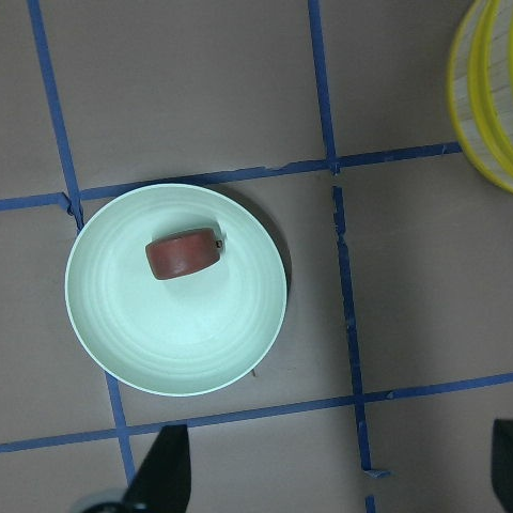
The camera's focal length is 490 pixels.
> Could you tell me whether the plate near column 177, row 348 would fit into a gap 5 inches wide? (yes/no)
No.
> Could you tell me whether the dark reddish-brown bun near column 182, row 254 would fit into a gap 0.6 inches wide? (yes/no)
No.
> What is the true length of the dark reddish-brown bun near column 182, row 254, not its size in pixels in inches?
2.5
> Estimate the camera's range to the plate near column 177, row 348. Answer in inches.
19.1
